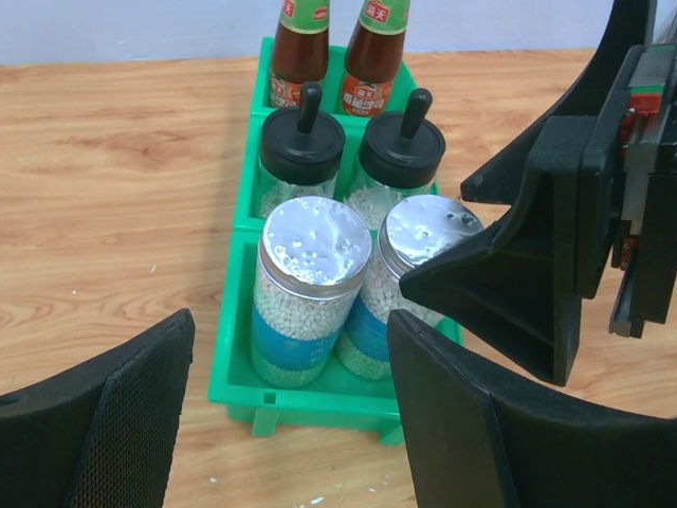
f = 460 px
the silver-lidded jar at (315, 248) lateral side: Right
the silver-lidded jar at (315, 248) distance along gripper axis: 0.067 meters
